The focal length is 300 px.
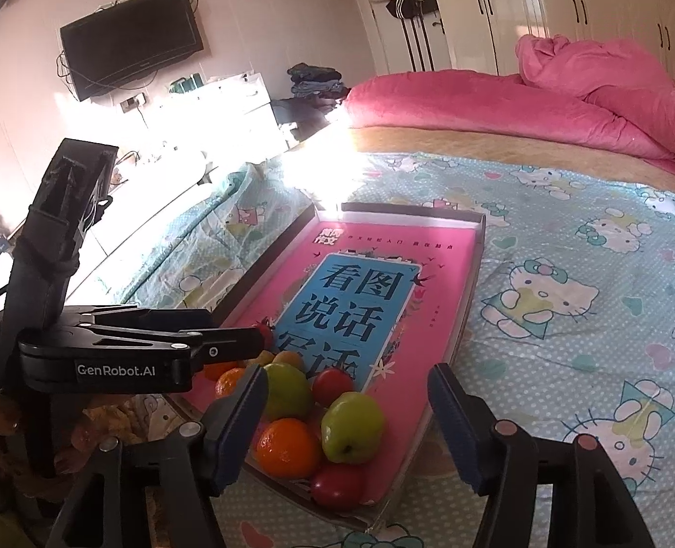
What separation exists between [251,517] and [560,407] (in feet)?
0.789

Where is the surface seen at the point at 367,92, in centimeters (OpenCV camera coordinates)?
(8.4, -55.2, 78.8)

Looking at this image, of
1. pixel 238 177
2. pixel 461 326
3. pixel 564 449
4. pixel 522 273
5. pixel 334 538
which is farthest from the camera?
pixel 238 177

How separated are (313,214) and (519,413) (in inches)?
13.12

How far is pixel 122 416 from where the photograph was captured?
222 mm

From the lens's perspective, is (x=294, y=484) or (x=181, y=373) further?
(x=294, y=484)

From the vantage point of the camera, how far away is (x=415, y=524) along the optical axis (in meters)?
0.133

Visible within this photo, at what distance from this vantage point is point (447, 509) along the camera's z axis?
134 millimetres

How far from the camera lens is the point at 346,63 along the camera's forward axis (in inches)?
95.11

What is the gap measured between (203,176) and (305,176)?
898mm

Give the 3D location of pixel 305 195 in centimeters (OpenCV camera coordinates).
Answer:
(-5.2, -12.5, 46.5)

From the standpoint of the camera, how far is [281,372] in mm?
188

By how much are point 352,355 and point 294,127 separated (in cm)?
164.9

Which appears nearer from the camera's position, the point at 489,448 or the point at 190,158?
the point at 489,448

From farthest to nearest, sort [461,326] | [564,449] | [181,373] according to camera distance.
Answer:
1. [461,326]
2. [181,373]
3. [564,449]

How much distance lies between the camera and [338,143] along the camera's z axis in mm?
714

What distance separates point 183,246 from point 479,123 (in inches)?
27.38

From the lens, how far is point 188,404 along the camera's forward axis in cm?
23.8

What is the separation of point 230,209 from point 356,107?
0.541 metres

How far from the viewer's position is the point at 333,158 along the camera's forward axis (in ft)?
2.052

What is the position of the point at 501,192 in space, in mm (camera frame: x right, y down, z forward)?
(235, -121, 377)

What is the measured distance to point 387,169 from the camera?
1.641 feet

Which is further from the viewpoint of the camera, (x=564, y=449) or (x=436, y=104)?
(x=436, y=104)
